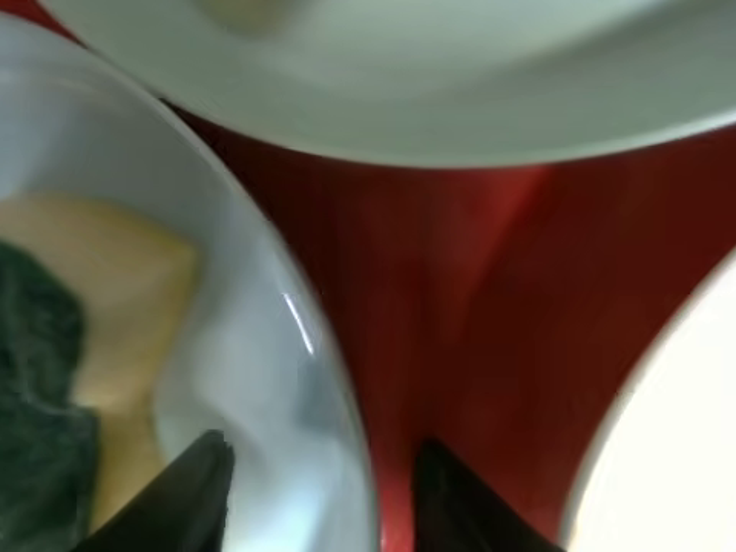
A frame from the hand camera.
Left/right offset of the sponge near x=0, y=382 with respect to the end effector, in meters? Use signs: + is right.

-0.057

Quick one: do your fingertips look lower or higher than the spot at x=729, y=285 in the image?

lower

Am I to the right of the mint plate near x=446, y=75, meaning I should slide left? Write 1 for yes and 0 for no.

0

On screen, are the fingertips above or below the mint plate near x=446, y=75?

below

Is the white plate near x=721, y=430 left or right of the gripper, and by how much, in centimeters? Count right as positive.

6.1

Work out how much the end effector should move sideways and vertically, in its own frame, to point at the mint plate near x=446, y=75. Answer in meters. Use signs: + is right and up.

[0.021, 0.067]

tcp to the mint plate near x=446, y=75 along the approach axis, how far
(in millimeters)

15

